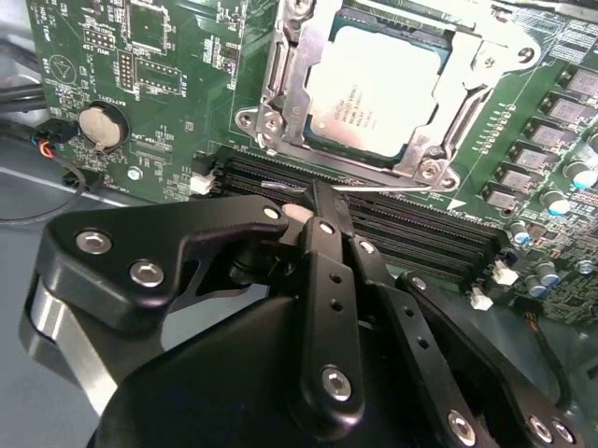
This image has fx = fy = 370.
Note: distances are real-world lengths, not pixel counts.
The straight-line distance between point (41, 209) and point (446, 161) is 0.20 m.
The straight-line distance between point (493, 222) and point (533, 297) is 0.06 m.
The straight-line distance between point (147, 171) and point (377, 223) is 0.12 m.
